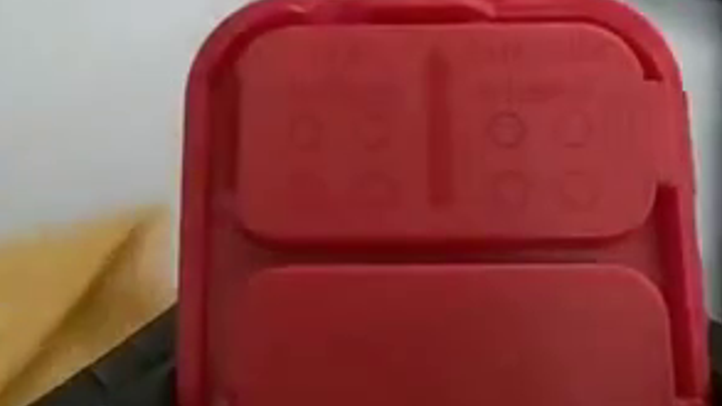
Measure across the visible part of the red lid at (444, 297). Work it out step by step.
True span ≈ 4.9 cm
Edges: (183, 297), (698, 297)
Span in the image = 698 - 183 = 515 px
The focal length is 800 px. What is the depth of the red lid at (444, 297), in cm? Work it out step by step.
Distance = focal length × true span / span in the image = 800 × 4.9 / 515 = 7.6 cm
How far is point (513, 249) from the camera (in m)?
0.08
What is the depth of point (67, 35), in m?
0.32
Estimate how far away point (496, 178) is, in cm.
7.6
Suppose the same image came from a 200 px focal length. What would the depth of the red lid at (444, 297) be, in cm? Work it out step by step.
Distance = focal length × true span / span in the image = 200 × 4.9 / 515 = 1.9 cm
